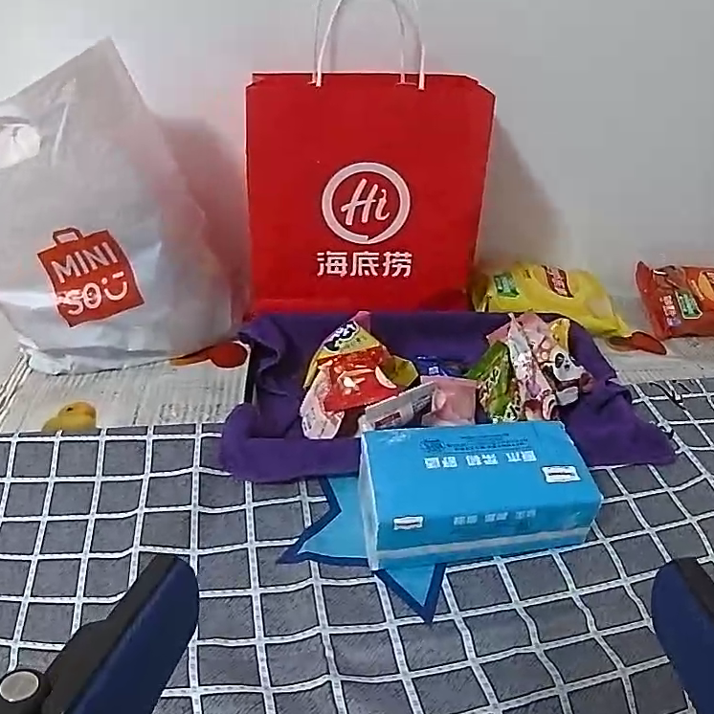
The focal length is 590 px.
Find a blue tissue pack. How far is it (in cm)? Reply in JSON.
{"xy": [454, 492], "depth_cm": 37.6}
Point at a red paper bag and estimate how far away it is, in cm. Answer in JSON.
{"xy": [364, 172], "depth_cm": 52.6}
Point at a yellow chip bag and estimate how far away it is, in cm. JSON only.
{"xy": [523, 289], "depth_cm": 66.5}
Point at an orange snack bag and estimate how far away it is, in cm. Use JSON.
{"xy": [687, 301], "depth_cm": 71.1}
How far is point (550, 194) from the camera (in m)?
0.685
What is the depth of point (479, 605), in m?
0.372
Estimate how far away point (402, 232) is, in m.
0.569
